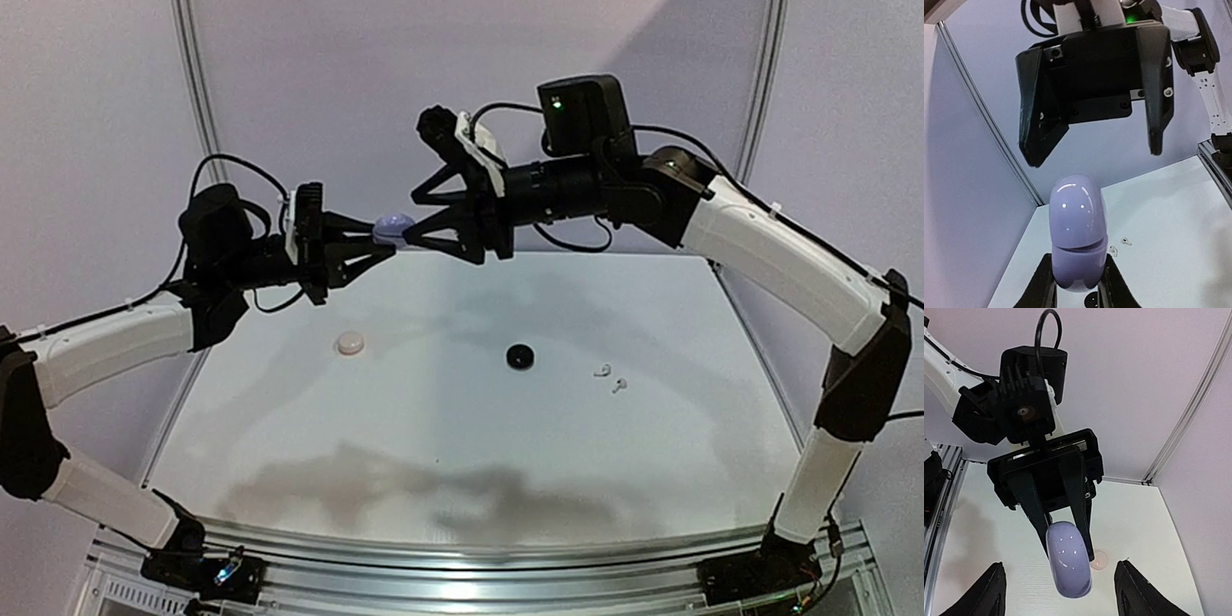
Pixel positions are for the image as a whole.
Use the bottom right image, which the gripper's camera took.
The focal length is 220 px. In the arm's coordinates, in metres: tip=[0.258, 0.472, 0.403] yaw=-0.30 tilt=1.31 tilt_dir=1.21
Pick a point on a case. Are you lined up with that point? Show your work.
Case: at (1068, 564)
Spot straight below the gripper: (1053, 582)
Error right in the picture ≈ 0.006 m
Error up in the picture ≈ 0.007 m
Picture right, in the arm's axes = (cos(yaw), sin(yaw)) = (cos(-0.30), sin(-0.30)) = (0.955, -0.296)
Picture up, in the arm's axes = (-sin(yaw), cos(yaw)) = (0.296, 0.955)
Move = error right × picture right + error up × picture up = 0.006 × (0.955, -0.296) + 0.007 × (0.296, 0.955) = (0.008, 0.005) m
Goal = tip + move = (0.258, 0.472) + (0.008, 0.005) = (0.266, 0.477) m
Distance to move = √(0.008² + 0.005²) = 0.009 m
Lined up (within 0.02 m)? 0.009 < 0.02, so yes
